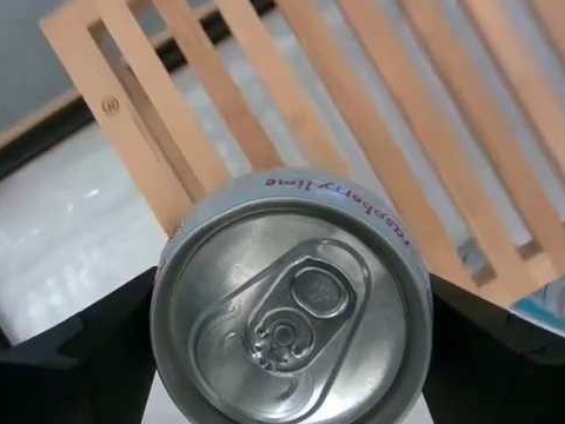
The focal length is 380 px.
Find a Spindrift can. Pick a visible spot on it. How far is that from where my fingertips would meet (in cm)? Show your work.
Where the fingertips would meet: at (271, 282), depth ≈ 11.0 cm
Spindrift can: at (292, 300), depth ≈ 8.1 cm
Ahead = object depth − fingertip depth = 8.1 − 11.0 = -2.9 cm
Right of the fingertips ≈ 0.2 cm
Down from the fingertips ≈ -0.1 cm
Distance = √(ahead² + right² + down²) = √((-2.9)² + 0.2² + (-0.1)²) = 2.9 cm
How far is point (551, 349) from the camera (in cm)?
6.0
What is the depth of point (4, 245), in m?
0.374
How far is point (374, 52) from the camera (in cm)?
19.3
